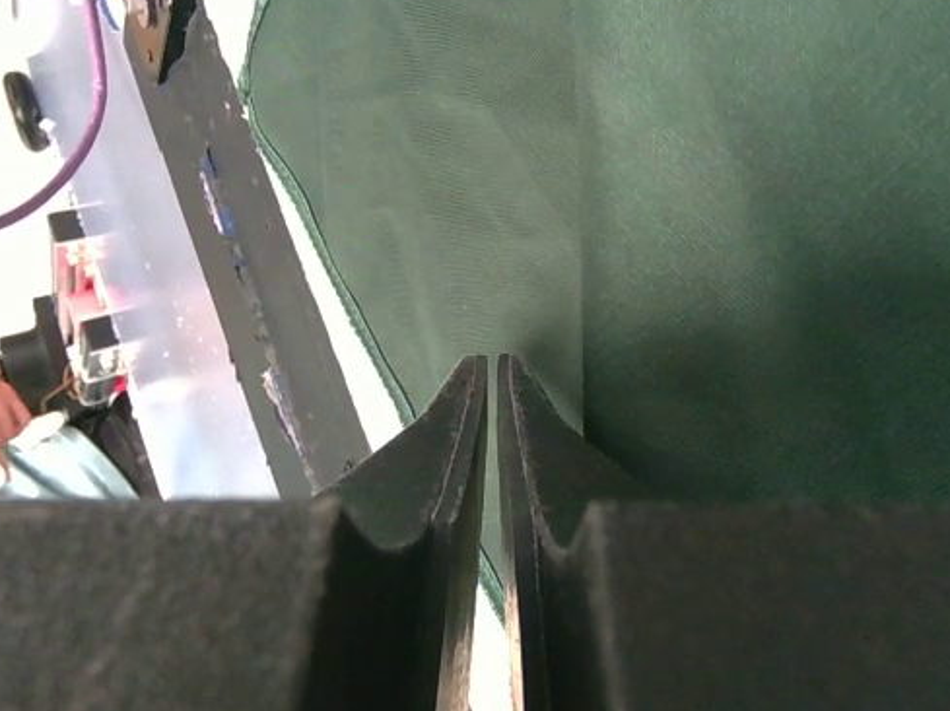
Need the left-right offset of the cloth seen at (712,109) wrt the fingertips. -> right by 1.3 inches
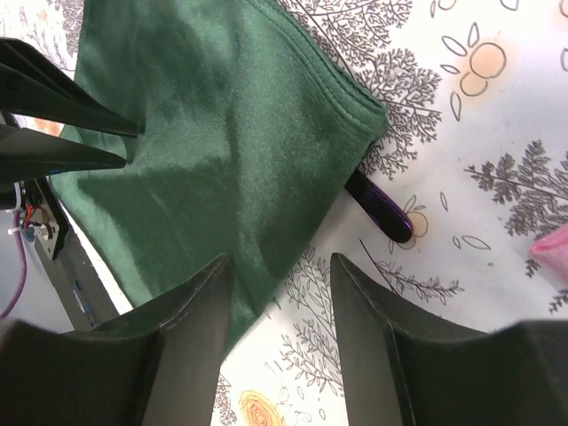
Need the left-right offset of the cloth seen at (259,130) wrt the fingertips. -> left by 0.4 inches
